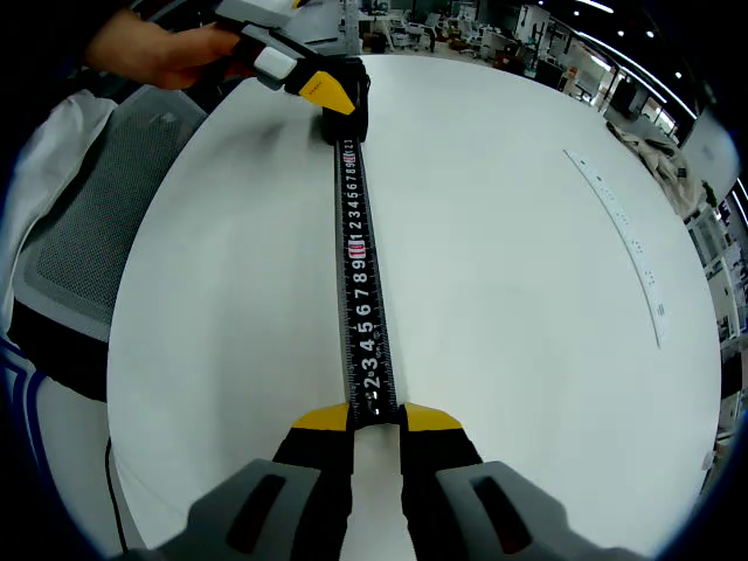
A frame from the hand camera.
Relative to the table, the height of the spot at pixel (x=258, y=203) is 0.00 m.
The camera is 0.14 m above the table.
